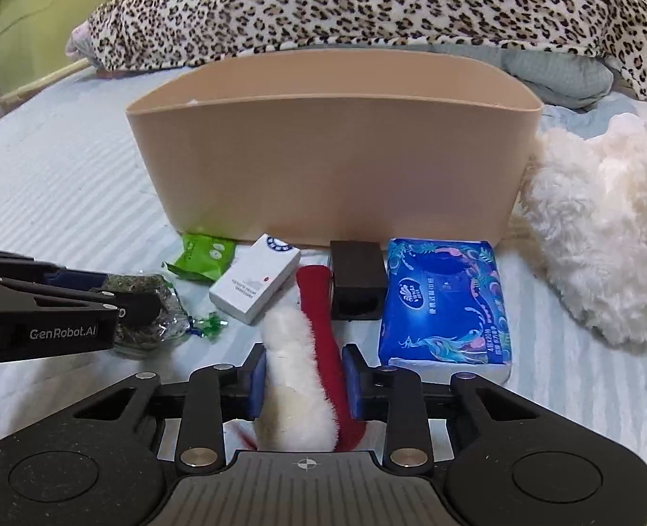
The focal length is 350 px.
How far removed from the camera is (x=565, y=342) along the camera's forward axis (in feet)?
0.638

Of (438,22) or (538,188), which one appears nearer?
(538,188)

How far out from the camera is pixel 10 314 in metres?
0.087

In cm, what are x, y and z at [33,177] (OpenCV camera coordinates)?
(-43.6, -13.5, 39.6)

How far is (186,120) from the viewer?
0.642 ft

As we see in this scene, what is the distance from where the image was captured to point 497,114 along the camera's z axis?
167mm

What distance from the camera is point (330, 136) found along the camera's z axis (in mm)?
191

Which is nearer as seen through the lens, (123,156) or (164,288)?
(164,288)

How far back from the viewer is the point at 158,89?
265 mm

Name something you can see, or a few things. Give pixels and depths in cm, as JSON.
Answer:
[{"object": "white plush toy", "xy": [603, 223], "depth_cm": 17.2}, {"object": "black box", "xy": [356, 285], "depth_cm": 20.1}, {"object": "blue tissue pack", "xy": [446, 304], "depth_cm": 18.3}]

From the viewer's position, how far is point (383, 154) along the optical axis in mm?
195

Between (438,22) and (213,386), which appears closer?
(213,386)

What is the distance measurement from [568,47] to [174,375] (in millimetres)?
744

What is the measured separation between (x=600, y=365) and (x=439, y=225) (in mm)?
152

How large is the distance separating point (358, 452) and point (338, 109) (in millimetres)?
166

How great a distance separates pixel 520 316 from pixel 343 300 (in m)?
0.122

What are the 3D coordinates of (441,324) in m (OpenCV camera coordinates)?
(0.061, 0.031, 0.174)

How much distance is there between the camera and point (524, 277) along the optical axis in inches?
9.24
